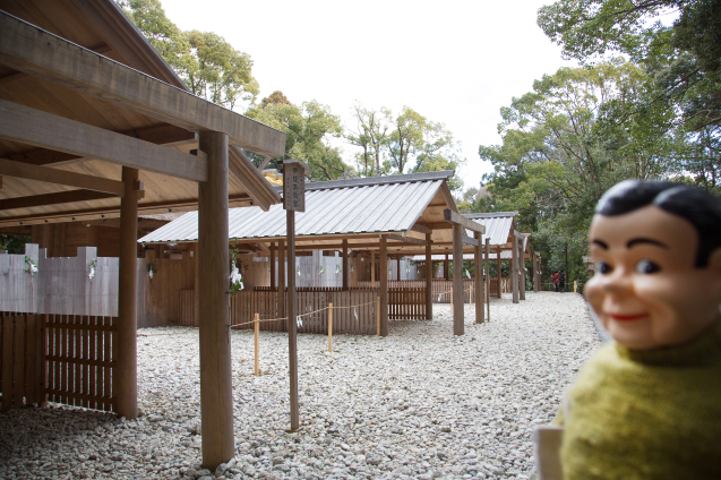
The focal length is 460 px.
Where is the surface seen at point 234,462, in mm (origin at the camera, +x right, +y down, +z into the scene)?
(-1007, 1782, 3697)

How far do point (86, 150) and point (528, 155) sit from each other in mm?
37120

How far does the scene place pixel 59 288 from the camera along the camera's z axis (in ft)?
39.1

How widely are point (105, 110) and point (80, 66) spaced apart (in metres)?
2.16

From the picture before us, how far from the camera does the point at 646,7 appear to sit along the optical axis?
404 inches

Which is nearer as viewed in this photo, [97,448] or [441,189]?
[97,448]

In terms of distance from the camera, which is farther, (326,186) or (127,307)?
(326,186)

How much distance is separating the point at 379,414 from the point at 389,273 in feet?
71.6

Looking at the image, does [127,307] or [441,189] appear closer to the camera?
[127,307]

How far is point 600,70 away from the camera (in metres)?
24.4

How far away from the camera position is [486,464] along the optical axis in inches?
149

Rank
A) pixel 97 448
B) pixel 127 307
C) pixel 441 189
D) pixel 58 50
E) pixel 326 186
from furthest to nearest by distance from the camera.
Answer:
pixel 326 186, pixel 441 189, pixel 127 307, pixel 97 448, pixel 58 50

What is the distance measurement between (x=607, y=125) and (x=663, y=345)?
1283 centimetres

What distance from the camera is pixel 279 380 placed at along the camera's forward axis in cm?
667

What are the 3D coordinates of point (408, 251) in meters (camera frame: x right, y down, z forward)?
(2.28, 0.57, 22.14)

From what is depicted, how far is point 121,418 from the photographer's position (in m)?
4.86

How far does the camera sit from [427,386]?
20.6 feet

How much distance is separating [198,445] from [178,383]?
2620mm

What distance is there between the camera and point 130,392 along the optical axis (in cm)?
493

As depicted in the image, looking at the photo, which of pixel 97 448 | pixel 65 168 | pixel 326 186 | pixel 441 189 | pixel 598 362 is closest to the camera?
pixel 598 362

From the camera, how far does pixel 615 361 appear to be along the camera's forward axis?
1136 millimetres

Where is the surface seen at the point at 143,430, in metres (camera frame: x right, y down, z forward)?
(-2.16, 1.90, 4.59)

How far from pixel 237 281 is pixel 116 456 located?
552 centimetres
